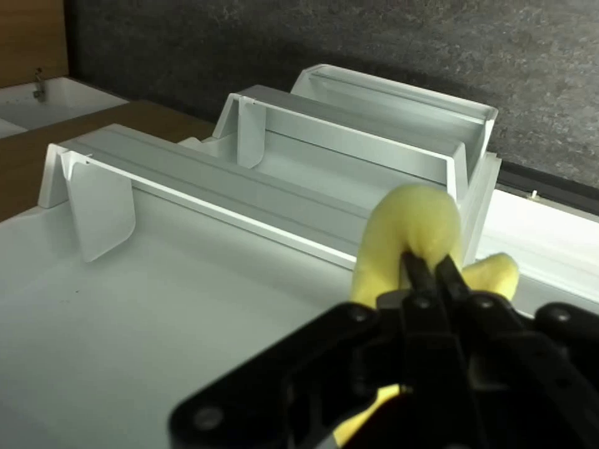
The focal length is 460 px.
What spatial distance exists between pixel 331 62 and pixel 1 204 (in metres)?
0.918

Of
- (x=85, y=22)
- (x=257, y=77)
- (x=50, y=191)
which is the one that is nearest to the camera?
(x=50, y=191)

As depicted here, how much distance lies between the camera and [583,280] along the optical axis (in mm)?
1080

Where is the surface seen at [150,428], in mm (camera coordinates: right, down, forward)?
(-136, 187, 434)

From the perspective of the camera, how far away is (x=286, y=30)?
1.411m

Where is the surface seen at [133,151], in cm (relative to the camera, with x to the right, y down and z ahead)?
(-18.3, -8.2, 52.7)

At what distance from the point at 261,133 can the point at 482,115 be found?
19.07 inches

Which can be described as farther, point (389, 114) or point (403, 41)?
point (403, 41)

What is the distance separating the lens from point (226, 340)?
52.6 cm

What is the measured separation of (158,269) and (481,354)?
1.801ft

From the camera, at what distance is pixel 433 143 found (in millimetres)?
708

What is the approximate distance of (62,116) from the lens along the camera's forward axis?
173.1cm

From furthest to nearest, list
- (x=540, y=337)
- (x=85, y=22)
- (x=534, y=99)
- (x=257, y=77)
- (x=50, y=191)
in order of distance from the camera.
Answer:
1. (x=85, y=22)
2. (x=257, y=77)
3. (x=534, y=99)
4. (x=50, y=191)
5. (x=540, y=337)

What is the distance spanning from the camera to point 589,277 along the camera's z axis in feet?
3.508

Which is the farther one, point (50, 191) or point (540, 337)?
point (50, 191)

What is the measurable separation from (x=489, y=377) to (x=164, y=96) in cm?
184.6

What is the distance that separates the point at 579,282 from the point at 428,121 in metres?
0.562

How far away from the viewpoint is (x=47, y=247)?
22.82 inches

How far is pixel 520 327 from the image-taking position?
10.9 centimetres

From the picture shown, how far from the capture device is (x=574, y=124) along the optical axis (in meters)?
1.088

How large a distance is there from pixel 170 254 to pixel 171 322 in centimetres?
12.0

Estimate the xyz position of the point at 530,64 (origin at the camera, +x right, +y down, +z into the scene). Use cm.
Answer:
(56.7, -39.3, 108.1)

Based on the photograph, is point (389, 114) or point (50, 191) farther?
point (389, 114)
